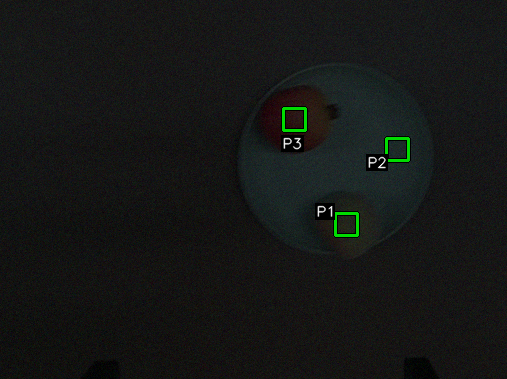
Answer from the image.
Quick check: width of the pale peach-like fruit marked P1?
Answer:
~6.7 cm
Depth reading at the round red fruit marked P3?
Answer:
~52.2 cm
